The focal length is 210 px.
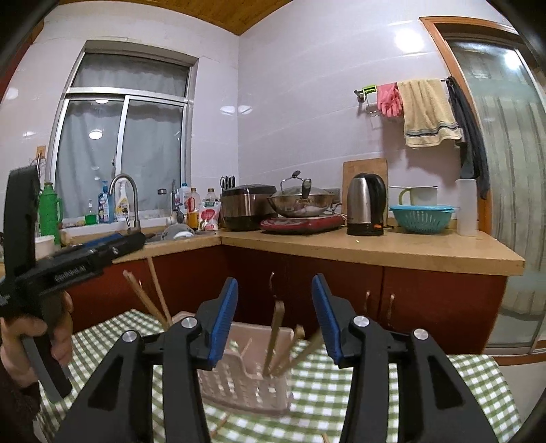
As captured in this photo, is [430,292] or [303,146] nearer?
[430,292]

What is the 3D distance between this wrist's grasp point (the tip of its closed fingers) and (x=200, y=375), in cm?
23.5

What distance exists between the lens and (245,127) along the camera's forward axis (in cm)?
162.1

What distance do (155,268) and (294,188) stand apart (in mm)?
657

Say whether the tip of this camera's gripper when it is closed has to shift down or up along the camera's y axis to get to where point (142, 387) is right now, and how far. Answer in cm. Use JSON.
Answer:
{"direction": "down", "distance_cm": 2.1}

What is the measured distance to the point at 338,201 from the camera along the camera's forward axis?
1130mm

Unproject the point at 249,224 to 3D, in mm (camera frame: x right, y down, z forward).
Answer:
(-126, -28, 1058)

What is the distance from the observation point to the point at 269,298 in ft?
2.600

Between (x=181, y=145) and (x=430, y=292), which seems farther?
(x=181, y=145)

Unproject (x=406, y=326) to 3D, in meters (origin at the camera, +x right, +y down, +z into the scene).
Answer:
(0.363, 0.265, 0.446)

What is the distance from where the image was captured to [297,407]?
0.243 m

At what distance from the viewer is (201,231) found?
1.149 meters

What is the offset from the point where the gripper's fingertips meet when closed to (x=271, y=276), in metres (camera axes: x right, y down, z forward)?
(-0.011, 0.134, 0.639)

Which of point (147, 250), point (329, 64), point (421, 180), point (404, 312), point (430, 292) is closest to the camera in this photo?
point (430, 292)

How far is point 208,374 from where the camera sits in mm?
233

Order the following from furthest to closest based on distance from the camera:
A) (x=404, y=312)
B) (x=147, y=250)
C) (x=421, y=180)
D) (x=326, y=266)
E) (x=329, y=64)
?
(x=329, y=64) → (x=421, y=180) → (x=147, y=250) → (x=326, y=266) → (x=404, y=312)

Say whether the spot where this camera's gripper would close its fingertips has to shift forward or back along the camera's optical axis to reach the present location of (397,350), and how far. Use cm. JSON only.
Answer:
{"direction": "back", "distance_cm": 6.6}

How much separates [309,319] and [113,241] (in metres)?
0.659

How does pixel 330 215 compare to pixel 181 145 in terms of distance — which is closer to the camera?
pixel 330 215

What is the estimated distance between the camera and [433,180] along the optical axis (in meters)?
0.773

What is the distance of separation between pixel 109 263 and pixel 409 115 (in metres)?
1.130

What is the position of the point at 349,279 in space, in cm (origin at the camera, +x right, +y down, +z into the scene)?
(21.4, 14.0, 56.0)

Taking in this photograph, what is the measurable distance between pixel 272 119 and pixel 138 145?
1044 millimetres

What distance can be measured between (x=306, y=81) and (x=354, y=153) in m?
0.651

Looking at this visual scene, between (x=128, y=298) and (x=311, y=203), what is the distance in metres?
0.847

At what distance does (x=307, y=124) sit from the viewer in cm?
121.9

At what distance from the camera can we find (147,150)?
1316 mm
